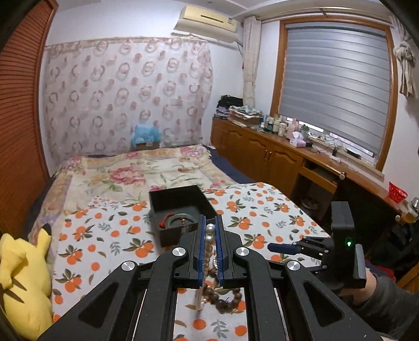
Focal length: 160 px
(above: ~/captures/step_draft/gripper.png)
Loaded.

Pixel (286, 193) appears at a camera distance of 4.7 ft.
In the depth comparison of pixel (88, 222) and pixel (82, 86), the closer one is pixel (88, 222).
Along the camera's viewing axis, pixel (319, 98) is 4.5 ft out.
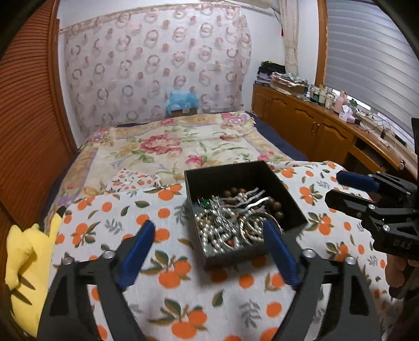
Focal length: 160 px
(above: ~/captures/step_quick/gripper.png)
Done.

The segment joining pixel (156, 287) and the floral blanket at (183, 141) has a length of 3.0 ft.
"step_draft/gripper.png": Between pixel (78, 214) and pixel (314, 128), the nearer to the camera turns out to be pixel (78, 214).
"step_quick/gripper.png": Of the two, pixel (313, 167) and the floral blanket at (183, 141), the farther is the floral blanket at (183, 141).
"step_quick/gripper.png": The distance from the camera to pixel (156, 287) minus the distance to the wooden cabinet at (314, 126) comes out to -3.4 ft.
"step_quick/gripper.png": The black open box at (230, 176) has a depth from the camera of 0.8 ft.
